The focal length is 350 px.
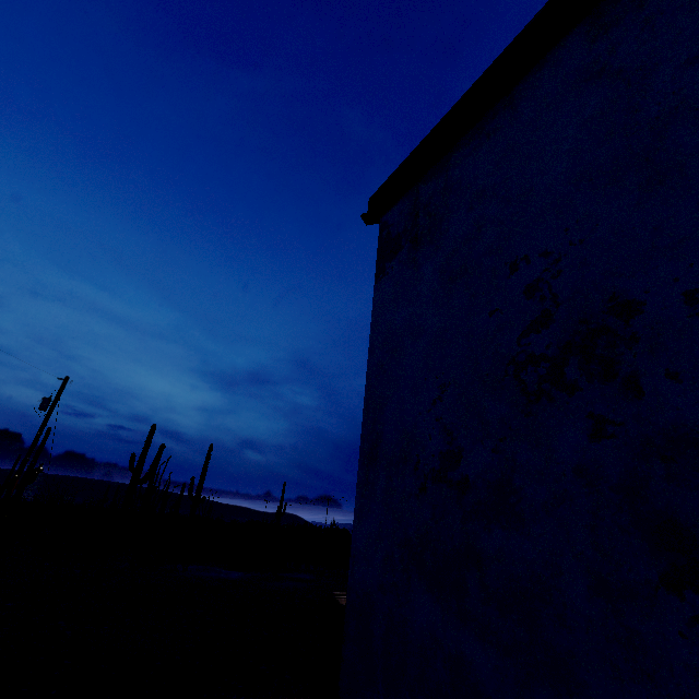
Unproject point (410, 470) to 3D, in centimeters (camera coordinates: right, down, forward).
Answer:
(31, 61, 177)

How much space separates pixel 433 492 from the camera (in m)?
1.60

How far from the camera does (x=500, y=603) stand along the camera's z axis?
120 centimetres

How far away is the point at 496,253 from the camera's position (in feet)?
5.76

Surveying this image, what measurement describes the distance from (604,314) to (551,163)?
870mm

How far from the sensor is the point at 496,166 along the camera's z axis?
198cm

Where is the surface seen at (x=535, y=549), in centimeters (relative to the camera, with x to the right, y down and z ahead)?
(62, 67, 116)

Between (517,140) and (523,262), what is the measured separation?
0.81m

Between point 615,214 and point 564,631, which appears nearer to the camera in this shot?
point 564,631

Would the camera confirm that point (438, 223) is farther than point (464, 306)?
Yes

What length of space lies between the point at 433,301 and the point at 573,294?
31.9 inches

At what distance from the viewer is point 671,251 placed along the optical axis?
43.9 inches

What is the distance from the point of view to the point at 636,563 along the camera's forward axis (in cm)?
94

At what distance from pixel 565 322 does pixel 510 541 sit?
2.71 ft

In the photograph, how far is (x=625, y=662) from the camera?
2.95 ft

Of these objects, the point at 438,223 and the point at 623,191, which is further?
the point at 438,223

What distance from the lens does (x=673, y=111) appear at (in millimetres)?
1252

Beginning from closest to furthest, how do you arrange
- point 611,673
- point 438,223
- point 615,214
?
point 611,673, point 615,214, point 438,223

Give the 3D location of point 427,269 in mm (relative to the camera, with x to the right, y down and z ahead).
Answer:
(495, -509, 2217)

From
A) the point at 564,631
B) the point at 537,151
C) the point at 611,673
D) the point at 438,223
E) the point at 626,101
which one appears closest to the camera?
the point at 611,673

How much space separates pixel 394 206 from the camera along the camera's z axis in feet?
9.55

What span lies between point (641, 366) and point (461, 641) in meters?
1.14

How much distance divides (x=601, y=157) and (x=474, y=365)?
0.99 metres
